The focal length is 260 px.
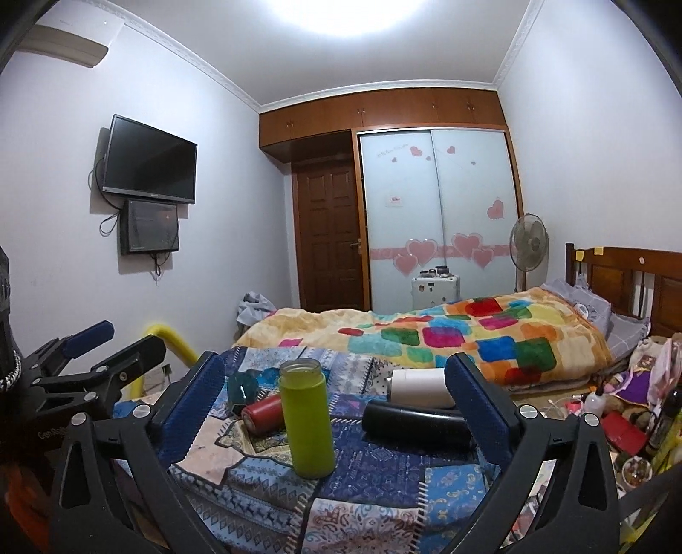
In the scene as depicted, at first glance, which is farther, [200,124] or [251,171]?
[251,171]

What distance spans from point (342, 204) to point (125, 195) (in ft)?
7.667

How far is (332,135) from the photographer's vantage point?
7.611 ft

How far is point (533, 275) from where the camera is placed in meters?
1.775

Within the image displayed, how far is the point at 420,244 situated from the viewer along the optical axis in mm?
2231

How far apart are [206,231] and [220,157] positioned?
663 mm

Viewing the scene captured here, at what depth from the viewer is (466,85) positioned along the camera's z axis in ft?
5.879

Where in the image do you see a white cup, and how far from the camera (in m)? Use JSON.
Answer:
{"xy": [420, 388], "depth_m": 0.443}

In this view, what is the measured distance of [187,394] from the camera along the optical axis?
8.5 cm

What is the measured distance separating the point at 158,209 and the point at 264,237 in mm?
1432

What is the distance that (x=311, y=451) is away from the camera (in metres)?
0.298

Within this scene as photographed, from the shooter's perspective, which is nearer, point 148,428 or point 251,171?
point 148,428

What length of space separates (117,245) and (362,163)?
2.071 metres

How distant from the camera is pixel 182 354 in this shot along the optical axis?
1426mm

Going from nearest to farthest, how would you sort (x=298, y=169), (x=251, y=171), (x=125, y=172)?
(x=125, y=172)
(x=251, y=171)
(x=298, y=169)

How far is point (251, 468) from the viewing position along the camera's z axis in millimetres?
316

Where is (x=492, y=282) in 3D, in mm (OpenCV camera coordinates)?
(1427, -2, 2071)

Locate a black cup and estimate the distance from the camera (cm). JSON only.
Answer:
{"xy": [416, 424], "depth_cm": 35.3}

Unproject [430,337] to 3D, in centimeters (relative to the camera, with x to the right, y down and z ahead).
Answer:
(36.0, 20.2, 92.4)
